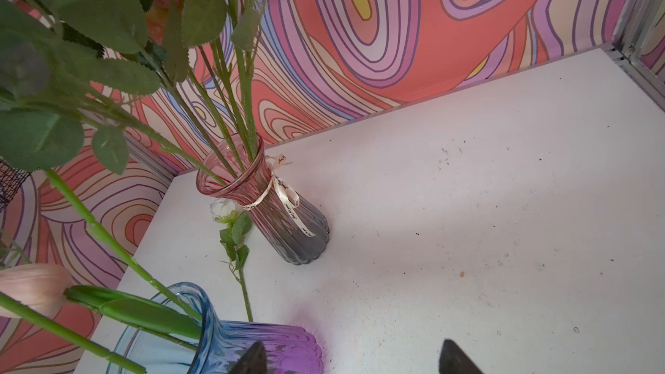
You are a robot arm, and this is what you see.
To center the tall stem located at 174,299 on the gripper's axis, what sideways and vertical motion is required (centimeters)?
left 14 centimetres / down 7 centimetres
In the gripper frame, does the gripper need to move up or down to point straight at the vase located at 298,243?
down
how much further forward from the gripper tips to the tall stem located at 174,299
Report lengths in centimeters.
10 centimetres
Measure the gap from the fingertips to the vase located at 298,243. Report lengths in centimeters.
32 centimetres
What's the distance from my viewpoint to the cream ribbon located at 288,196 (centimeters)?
36 centimetres
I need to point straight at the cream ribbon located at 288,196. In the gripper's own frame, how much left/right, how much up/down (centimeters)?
left 8 centimetres / down 6 centimetres
